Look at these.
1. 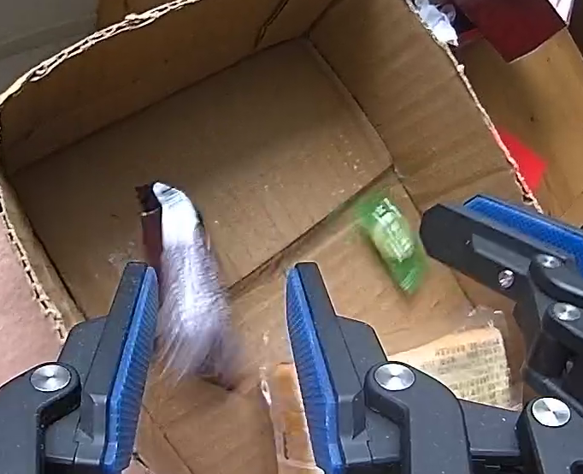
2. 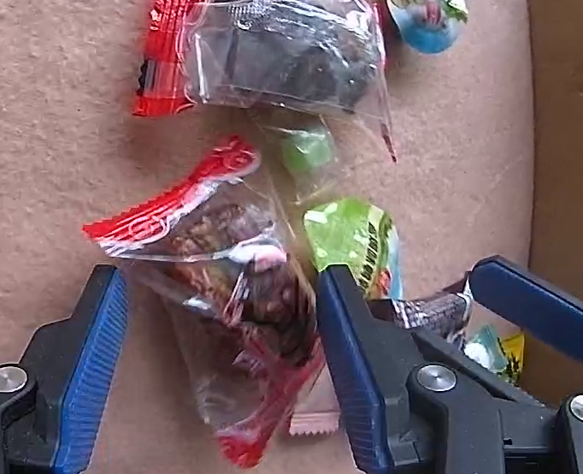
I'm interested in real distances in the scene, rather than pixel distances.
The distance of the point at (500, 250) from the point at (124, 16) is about 199 millimeters.
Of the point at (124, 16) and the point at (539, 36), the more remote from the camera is the point at (539, 36).
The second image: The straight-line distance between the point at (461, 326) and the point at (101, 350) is 140 millimeters.
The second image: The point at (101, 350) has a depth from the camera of 97 millimeters.
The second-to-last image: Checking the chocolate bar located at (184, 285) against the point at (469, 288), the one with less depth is the chocolate bar located at (184, 285).
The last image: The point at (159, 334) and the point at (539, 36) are 236 millimeters apart.
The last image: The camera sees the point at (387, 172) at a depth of 188 millimeters.
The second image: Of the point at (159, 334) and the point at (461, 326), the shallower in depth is the point at (159, 334).
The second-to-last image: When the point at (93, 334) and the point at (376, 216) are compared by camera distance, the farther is the point at (376, 216).
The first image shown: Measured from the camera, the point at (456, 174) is 225 millimeters away.
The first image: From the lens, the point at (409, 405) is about 80 millimeters away.
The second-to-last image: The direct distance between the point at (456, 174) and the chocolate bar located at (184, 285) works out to 134 millimeters.
